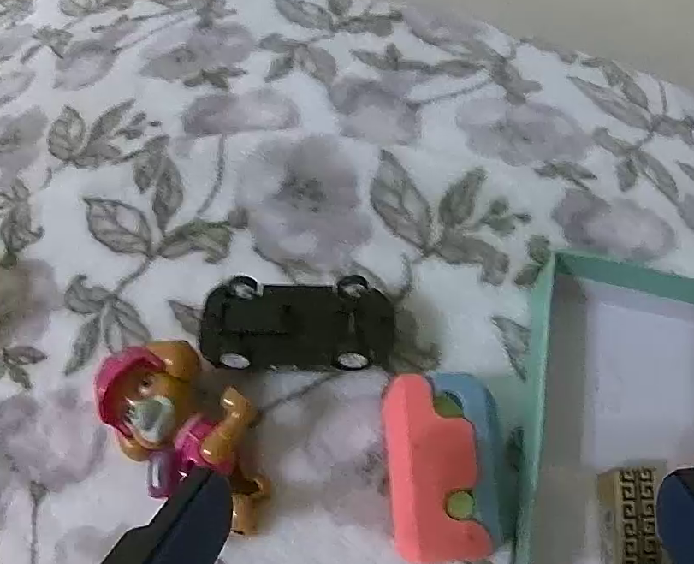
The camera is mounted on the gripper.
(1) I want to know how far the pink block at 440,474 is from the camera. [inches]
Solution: It's roughly 6.7 inches from the lens.
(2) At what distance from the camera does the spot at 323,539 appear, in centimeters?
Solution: About 17.7 centimeters.
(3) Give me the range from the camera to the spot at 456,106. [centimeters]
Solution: 28.5 centimeters, roughly.
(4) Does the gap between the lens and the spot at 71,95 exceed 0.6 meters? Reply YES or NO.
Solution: NO
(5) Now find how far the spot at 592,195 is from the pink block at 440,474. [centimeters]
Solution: About 16.8 centimeters, straight-line.
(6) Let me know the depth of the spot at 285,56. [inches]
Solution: The camera is 12.0 inches from the spot at 285,56.
